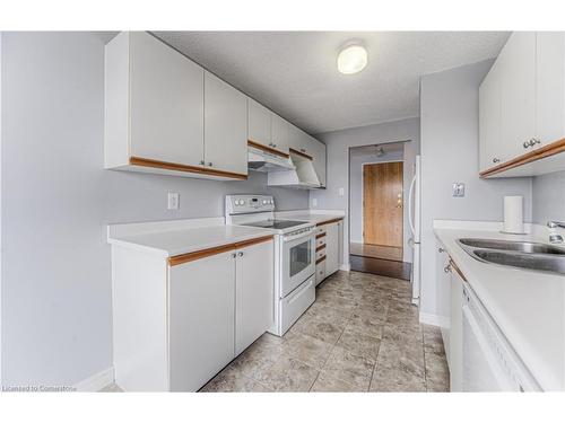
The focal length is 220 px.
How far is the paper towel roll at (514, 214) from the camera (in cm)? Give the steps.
Endpoints: (512, 195), (513, 234)
Real span ≈ 28.2 cm
Span in pixels = √((513 − 512)² + (234 − 195)²) = 39 px
Depth = focal length × real span ÷ span in pixels = 220 × 28.2 ÷ 39 = 159.1 cm
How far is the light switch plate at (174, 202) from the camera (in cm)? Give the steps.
Endpoints: (173, 192), (173, 210)
Real span ≈ 13.6 cm
Span in pixels = 210 − 192 = 18 px
Depth = focal length × real span ÷ span in pixels = 220 × 13.6 ÷ 18 = 166.2 cm
